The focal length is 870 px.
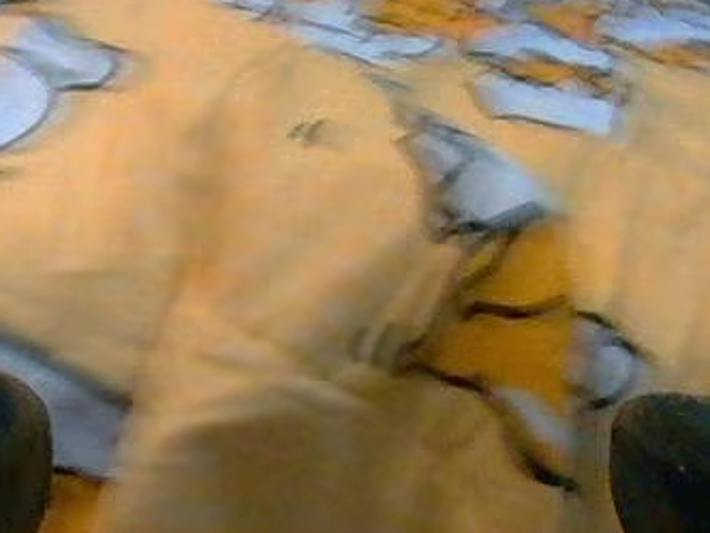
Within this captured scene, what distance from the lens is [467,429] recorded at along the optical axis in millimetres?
425

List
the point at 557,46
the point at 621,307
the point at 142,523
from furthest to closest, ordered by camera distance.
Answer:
1. the point at 557,46
2. the point at 621,307
3. the point at 142,523

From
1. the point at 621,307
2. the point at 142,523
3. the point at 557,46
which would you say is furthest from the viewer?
the point at 557,46

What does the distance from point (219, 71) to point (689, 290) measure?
28.3 centimetres

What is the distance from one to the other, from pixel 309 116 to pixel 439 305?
5.00 inches

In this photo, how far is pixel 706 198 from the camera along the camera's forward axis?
53.4 cm

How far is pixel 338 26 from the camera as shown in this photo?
0.80m

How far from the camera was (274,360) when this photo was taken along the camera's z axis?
0.40 metres

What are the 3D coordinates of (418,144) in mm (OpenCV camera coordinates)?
(30, -60, 445)

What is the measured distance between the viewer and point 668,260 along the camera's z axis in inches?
19.22

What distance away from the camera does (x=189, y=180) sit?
1.487 feet

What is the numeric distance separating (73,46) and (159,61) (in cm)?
7.3

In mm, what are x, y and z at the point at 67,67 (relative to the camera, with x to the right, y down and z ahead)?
(-182, -125, 541)

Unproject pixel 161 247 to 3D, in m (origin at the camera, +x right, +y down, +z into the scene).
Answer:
(-0.101, -0.009, 0.441)

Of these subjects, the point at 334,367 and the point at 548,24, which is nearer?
the point at 334,367

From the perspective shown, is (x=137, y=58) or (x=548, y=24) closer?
(x=137, y=58)

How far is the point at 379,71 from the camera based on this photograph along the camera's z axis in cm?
66.3

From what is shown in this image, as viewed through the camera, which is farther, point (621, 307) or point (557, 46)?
point (557, 46)

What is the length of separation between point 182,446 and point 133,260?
0.10 m

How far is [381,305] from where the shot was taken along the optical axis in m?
0.42

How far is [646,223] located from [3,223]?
1.159 ft

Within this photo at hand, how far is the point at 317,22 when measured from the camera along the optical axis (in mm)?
814

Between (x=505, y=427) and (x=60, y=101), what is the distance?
0.32m
